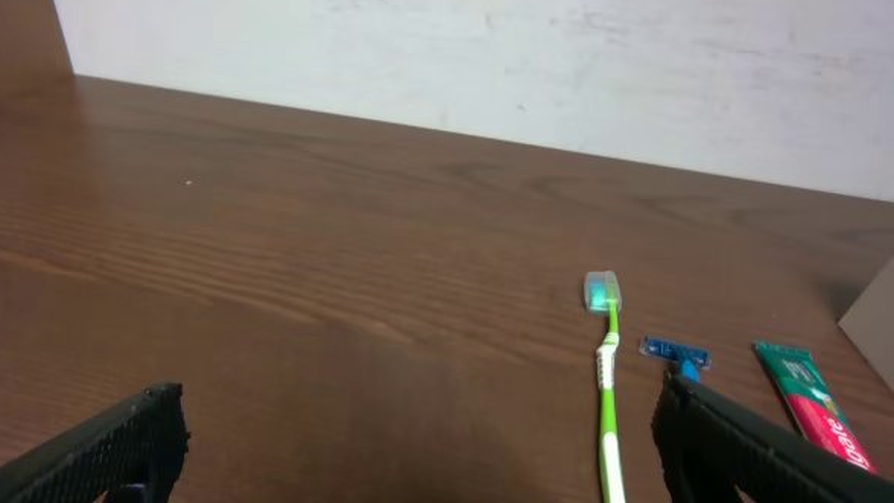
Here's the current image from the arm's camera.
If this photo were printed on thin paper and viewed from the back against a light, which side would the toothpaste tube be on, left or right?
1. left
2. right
1. left
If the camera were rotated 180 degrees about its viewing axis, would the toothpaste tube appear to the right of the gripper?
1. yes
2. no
2. no
